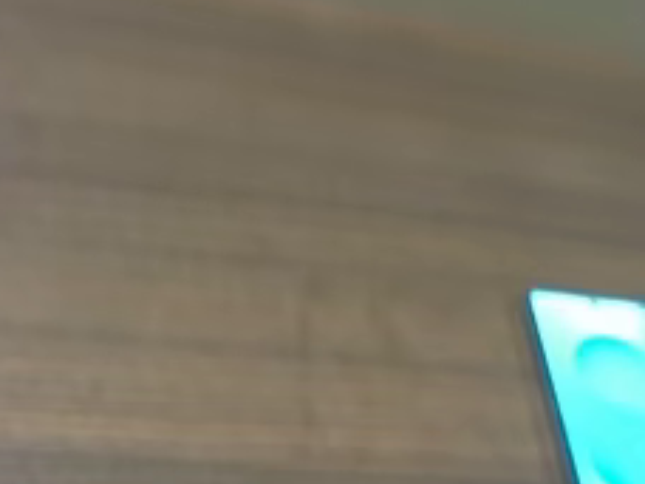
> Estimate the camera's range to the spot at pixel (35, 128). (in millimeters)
approximately 446 mm
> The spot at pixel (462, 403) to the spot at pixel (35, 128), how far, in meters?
approximately 0.233 m
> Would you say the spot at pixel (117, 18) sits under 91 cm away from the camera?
yes
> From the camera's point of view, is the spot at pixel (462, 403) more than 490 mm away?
no
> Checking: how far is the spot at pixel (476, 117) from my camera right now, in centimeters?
approximately 54.2 cm
